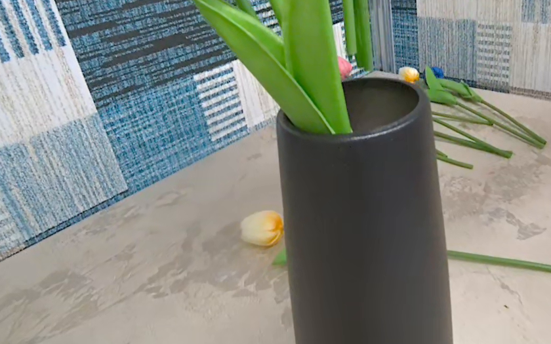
<question>What's the distance to the spot at pixel <315, 143> from the camera position, in centimeters? No need to be exact. Digits only.</question>
<answer>18</answer>
<question>The spot at pixel <514, 305> — depth, in centimeters? No need to be exact. Digits only.</question>
<answer>34</answer>
<question>Hey, which is nearer the camera, the spot at pixel <491, 150> or the spot at pixel <418, 157>?</question>
<answer>spot at pixel <418, 157></answer>
<question>Between the spot at pixel <73, 14> and the spot at pixel <49, 287>, which is further from where the shot was taken?</question>
<answer>spot at pixel <73, 14></answer>
<question>The spot at pixel <233, 175> — depth, in centimeters? No need to be exact. Digits only.</question>
<answer>63</answer>
